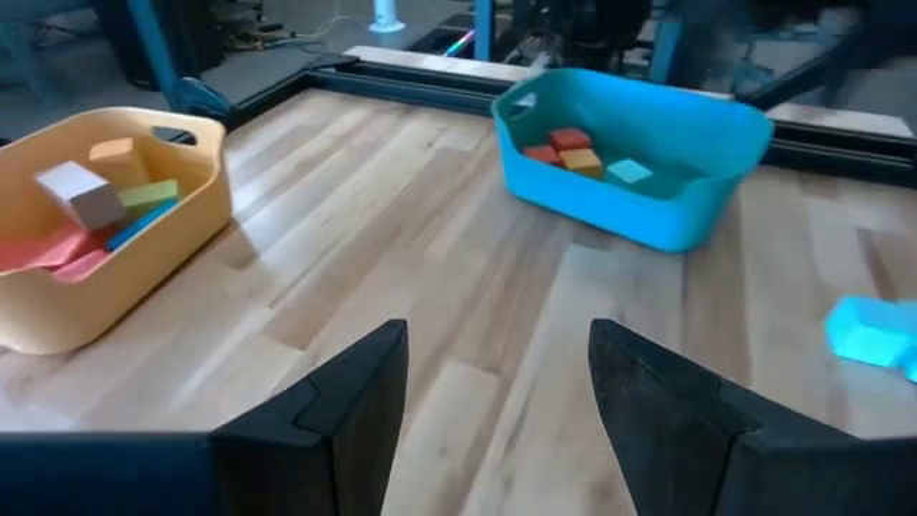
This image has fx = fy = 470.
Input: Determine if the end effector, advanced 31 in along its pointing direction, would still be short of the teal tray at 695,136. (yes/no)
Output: no
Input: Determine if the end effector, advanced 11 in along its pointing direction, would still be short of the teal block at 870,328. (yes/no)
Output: no
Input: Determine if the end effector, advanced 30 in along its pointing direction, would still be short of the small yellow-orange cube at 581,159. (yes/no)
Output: no
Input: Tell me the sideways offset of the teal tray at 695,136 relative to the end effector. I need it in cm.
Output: right by 20.4 cm
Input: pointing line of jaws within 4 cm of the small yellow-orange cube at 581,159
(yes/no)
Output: no
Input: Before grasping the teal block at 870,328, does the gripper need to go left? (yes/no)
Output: no
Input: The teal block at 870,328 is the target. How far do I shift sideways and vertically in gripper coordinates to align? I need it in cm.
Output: right by 23.4 cm; down by 7.6 cm
